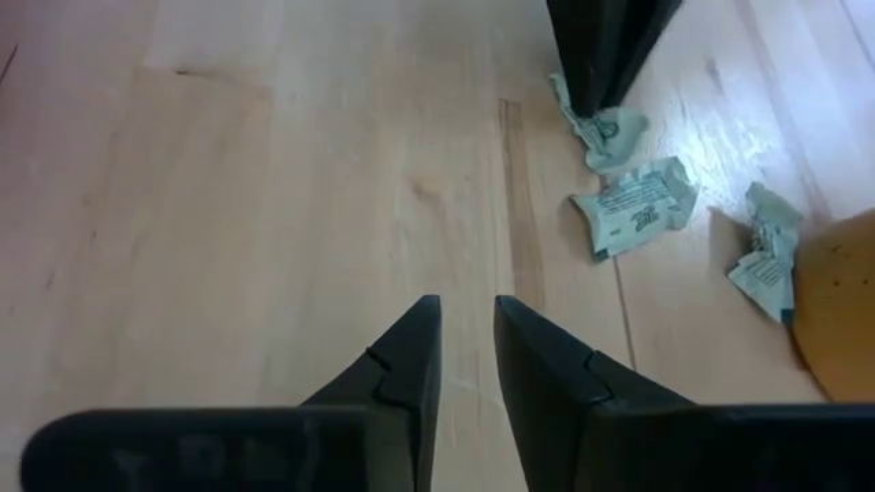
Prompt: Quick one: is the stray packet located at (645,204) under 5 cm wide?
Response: Yep

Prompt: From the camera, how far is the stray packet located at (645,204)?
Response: 17.7 cm

